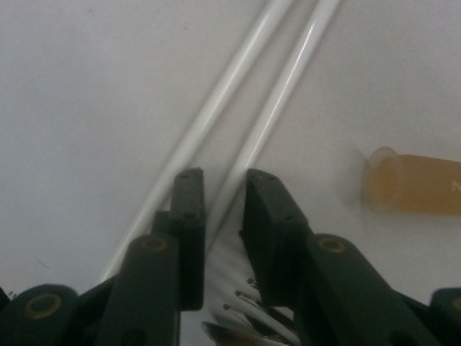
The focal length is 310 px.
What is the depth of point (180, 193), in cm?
8.1
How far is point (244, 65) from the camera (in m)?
0.110
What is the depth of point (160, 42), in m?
0.111
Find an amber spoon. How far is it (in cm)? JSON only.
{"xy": [438, 189], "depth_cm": 9.2}
